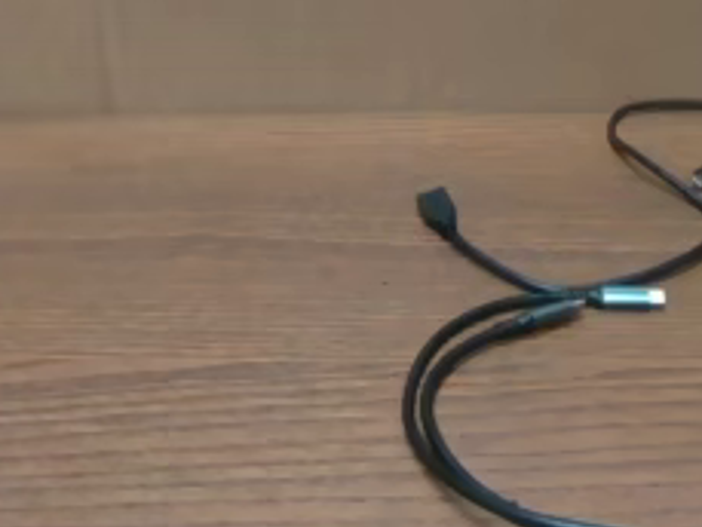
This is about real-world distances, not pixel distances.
spatial distance the spot at pixel (283,485) to the spot at pixel (176,4) ... 34.7 centimeters.
lens-to-spot at pixel (176,4) distance ... 59.7 centimeters.
the spot at pixel (225,399) observed depth ... 39.4 centimeters.
the spot at pixel (577,87) camera range ... 61.2 centimeters.
more distant of the spot at pixel (283,485) / the spot at pixel (354,59) ... The spot at pixel (354,59).
depth reading for the spot at pixel (636,461) ... 35.9 centimeters.
sensor-to-spot at pixel (400,504) distance ... 34.5 centimeters.
